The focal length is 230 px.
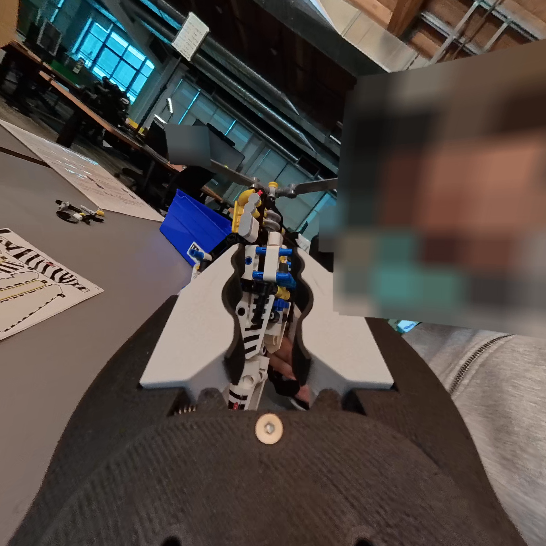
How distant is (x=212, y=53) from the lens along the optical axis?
4585mm

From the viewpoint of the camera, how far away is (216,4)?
3.712 metres

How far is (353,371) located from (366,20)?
3.134 m

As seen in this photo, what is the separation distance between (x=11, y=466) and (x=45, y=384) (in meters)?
0.046

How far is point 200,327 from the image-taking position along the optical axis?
8.0 centimetres

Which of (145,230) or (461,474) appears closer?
(461,474)

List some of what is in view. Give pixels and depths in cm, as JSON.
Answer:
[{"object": "blue bin", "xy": [195, 224], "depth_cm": 47.4}, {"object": "partly built lego helicopter", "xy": [267, 283], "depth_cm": 13.8}, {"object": "grey table", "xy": [112, 339], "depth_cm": 20.5}, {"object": "grey rotor", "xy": [273, 189], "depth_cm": 16.1}, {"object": "zebra sticker sheet", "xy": [35, 280], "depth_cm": 20.3}]

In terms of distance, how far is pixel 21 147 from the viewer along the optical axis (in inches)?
16.16

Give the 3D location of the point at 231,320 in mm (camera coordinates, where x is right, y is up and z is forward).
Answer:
(-15, -17, 82)

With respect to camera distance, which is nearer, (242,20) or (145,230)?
(145,230)

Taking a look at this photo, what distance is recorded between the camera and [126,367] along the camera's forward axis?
0.067 metres

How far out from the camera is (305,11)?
212.2 cm

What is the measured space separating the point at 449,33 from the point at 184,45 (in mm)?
2544

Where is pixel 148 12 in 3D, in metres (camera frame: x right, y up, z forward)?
(-2.601, 5.456, 4.800)

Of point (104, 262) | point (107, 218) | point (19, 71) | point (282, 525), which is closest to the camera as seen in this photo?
point (282, 525)

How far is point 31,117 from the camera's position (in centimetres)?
310.4

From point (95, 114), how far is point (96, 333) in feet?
7.700

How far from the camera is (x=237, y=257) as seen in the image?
0.123 metres
